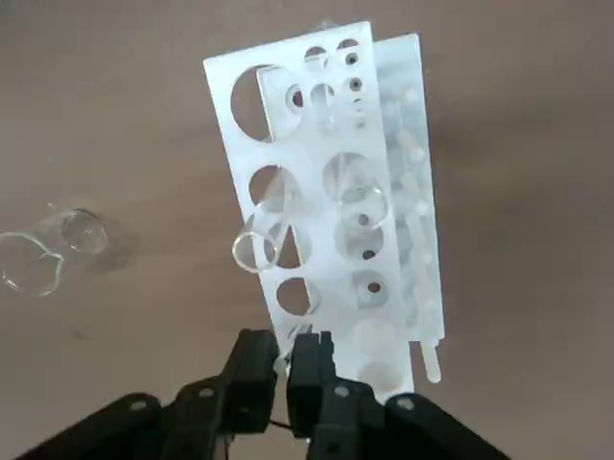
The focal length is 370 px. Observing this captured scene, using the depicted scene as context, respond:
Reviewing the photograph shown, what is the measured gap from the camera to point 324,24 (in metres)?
0.225

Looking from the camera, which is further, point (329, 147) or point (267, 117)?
point (267, 117)

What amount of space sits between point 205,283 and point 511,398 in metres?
0.278

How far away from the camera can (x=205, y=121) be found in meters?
0.258

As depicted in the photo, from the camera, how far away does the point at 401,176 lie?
245 mm

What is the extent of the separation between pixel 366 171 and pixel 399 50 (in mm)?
106

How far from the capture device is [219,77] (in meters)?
0.152

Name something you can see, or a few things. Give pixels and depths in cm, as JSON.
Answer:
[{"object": "test-tube rack", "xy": [321, 182], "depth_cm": 16.3}]

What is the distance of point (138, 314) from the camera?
332mm

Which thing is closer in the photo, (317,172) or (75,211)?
(317,172)

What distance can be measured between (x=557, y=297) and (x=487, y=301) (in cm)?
5.0

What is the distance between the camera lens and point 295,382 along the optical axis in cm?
11.0

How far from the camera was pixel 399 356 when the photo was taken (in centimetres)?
19.4

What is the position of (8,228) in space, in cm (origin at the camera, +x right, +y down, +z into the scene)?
(-25.8, -0.5, 31.5)

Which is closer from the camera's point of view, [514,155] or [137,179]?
[514,155]

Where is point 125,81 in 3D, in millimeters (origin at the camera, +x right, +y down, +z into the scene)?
(-128, -105, 255)

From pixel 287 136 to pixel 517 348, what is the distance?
0.855 ft

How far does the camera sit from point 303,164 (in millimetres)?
161
